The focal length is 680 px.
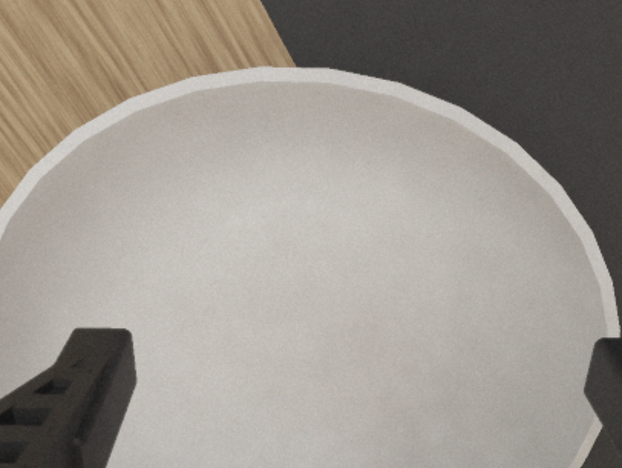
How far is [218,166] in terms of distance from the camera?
201 millimetres

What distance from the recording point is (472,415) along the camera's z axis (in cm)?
22.4

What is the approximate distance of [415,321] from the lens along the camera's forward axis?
9.00 inches

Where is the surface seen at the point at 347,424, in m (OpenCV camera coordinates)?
(0.013, 0.067, 0.242)

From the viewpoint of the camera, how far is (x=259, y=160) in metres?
0.202

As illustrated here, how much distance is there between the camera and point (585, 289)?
17.5cm

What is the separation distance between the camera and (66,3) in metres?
0.190

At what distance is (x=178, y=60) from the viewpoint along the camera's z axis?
0.196 metres

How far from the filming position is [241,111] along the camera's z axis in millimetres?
179
